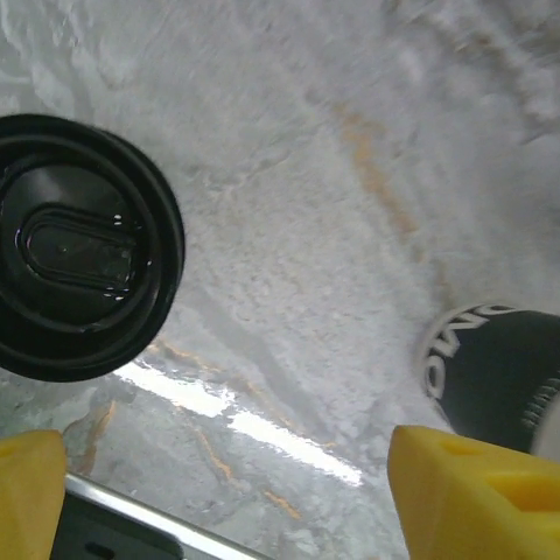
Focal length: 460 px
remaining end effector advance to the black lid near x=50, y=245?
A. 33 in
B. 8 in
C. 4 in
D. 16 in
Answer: C.
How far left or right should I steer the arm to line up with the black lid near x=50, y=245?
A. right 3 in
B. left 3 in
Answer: B.
